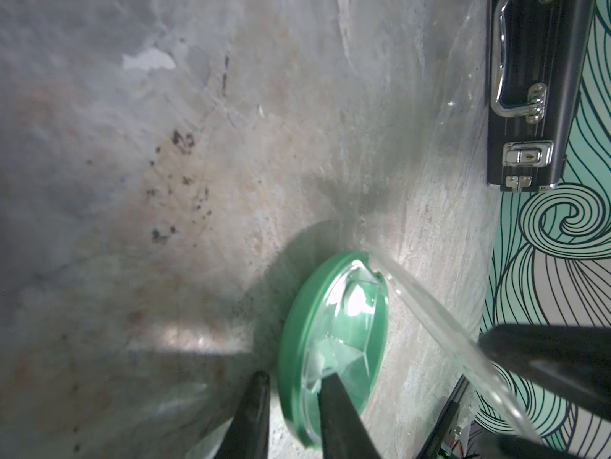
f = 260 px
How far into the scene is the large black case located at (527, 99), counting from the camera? 261 millimeters
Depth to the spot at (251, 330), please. 93 millimeters
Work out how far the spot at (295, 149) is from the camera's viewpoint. 97 millimeters
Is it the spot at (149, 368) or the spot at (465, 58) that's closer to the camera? the spot at (149, 368)
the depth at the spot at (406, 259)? 190 millimeters
